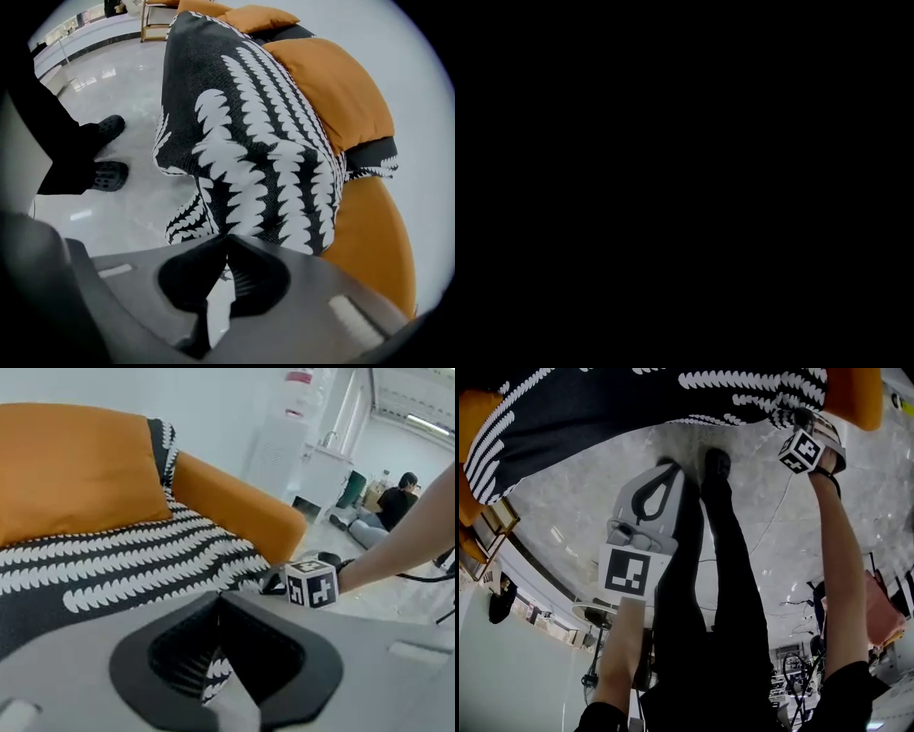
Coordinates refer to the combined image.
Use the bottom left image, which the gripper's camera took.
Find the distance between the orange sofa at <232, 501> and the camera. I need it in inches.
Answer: Maybe 23.1 in.
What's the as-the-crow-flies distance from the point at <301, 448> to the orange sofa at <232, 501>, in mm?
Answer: It comes to 704 mm.
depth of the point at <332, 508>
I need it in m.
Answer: About 2.580 m.
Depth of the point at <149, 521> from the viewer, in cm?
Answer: I'd say 52.2 cm.
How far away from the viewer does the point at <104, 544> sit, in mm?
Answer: Somewhere near 401 mm.
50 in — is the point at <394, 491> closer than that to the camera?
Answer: no
